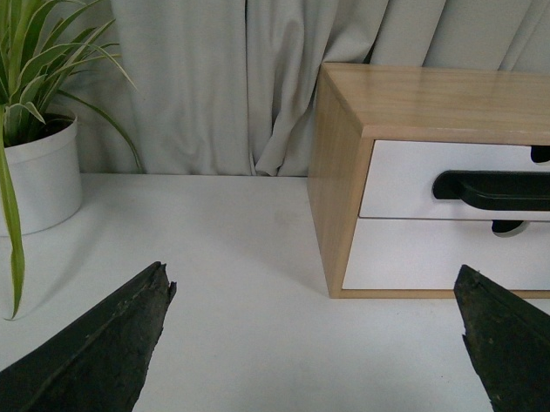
The image puts the spot at pixel column 356, row 184 at a depth of twelve inches.
The depth of the spot at pixel column 225, row 334 is fourteen inches.
The depth of the spot at pixel column 173, row 326 is fourteen inches.
Going straight from the spot at pixel column 82, row 267 to the spot at pixel column 297, row 289 covers ten inches.
Between the spot at pixel column 94, row 363 and the spot at pixel column 82, row 267, the more distant from the lens is the spot at pixel column 82, row 267.
Straight-line distance, the spot at pixel column 94, row 363 to the spot at pixel column 173, row 326: twelve inches.
The range from the camera to the spot at pixel column 492, row 70 is twenty inches.
